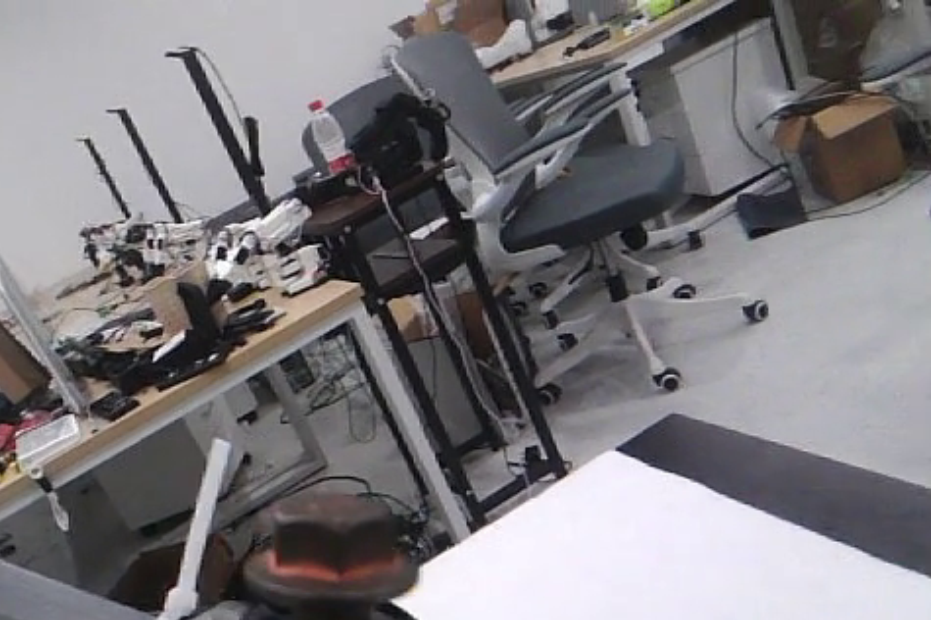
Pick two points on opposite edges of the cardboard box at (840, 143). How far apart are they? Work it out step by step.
Actual size: about 30.4 cm
Edges: (830, 107), (857, 197)
Apparent size = sqrt((857 - 830)^2 + (197 - 107)^2) = 94 px
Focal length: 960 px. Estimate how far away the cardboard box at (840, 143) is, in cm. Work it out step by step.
Distance = focal length * actual size / apparent size = 960 * 30.4 / 94 = 310.5 cm
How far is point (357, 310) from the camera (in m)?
1.950
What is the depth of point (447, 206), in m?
2.222
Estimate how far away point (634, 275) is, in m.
3.037
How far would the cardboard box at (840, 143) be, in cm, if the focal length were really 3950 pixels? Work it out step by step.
Distance = focal length * actual size / apparent size = 3950 * 30.4 / 94 = 1277.4 cm
